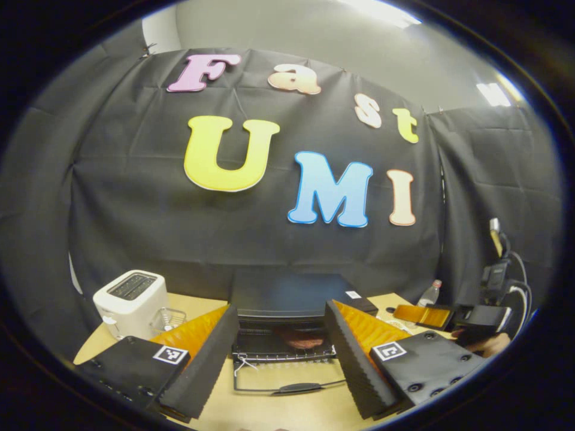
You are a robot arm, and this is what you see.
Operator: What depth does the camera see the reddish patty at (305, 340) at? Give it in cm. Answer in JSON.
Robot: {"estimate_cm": 36.9}
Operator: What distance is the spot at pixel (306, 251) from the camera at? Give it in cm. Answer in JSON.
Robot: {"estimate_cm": 71.4}
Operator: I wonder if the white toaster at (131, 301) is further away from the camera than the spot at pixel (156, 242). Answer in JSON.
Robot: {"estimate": false}
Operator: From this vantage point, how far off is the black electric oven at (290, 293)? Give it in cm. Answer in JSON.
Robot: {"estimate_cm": 43.5}
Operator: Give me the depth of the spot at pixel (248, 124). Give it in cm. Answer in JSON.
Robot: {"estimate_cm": 63.3}
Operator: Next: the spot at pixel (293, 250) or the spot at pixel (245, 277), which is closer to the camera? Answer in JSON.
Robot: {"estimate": "spot at pixel (245, 277)"}
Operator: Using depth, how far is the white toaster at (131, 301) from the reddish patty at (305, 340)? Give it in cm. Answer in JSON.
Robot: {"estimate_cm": 41.6}
